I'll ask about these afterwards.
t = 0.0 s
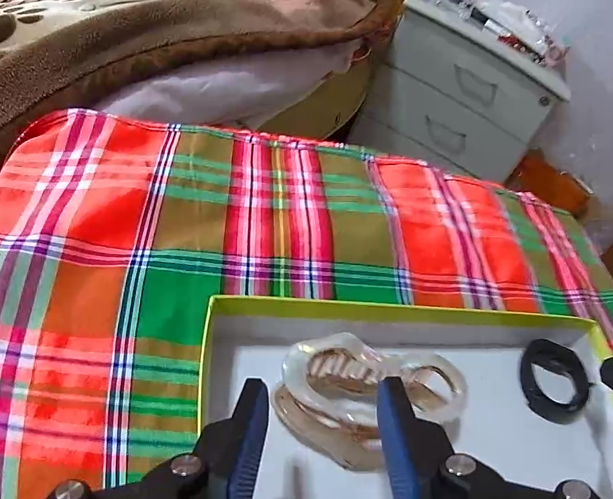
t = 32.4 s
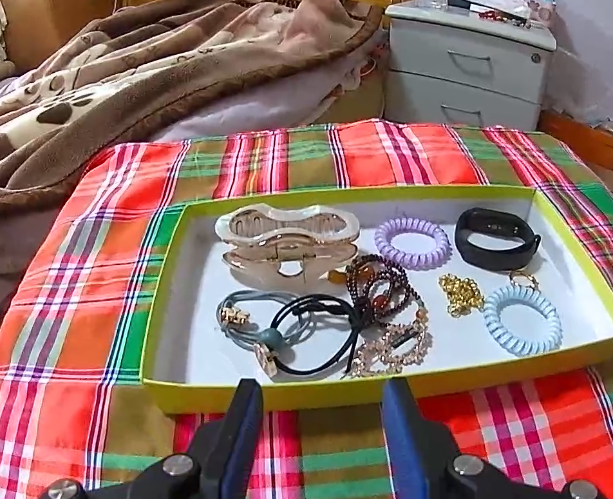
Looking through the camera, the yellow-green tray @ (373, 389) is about 17.4 centimetres away.
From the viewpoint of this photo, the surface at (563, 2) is 88.0 centimetres away.
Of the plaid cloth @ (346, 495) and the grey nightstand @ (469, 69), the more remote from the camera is the grey nightstand.
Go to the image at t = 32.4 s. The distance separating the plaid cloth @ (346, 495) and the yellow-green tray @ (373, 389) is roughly 5.3 centimetres.
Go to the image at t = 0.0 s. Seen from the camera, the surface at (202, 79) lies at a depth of 41.9 centimetres.
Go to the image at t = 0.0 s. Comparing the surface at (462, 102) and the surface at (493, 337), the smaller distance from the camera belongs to the surface at (493, 337).
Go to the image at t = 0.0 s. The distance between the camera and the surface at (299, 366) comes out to 15.2 centimetres.
